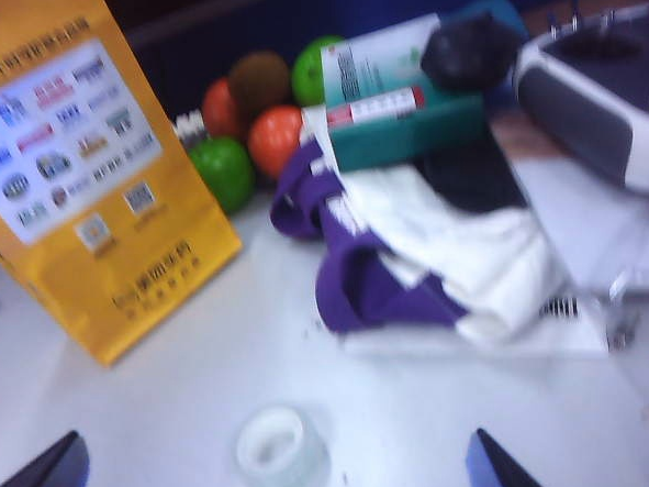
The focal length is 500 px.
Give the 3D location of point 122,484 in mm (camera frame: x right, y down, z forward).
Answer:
(-118, 141, 294)

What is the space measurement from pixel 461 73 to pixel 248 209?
27.1 centimetres

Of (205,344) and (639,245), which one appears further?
(205,344)

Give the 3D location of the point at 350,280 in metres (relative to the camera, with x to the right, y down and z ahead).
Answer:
(0.016, 0.023, 0.304)

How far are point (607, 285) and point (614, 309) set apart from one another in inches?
1.01

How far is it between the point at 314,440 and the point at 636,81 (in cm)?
26.1

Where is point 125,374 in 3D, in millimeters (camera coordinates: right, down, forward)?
(-149, 98, 376)

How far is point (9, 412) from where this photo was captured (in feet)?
1.27

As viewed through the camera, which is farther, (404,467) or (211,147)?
(211,147)

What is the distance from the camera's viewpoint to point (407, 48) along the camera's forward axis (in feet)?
1.34

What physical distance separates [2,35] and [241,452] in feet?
0.87

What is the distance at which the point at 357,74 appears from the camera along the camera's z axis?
40.4cm

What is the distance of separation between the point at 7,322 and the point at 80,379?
0.18 meters

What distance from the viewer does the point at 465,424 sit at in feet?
0.82

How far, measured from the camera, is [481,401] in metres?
0.26

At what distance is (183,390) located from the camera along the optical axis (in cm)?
34.0

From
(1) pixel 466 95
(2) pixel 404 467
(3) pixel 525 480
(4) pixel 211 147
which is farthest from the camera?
(4) pixel 211 147

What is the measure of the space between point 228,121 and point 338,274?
31.0cm

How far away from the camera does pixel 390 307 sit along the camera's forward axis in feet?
0.95

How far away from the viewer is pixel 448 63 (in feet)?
1.11

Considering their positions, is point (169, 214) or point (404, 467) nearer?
point (404, 467)

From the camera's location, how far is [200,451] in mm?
294

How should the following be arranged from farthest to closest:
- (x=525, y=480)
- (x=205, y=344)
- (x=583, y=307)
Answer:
(x=205, y=344)
(x=583, y=307)
(x=525, y=480)
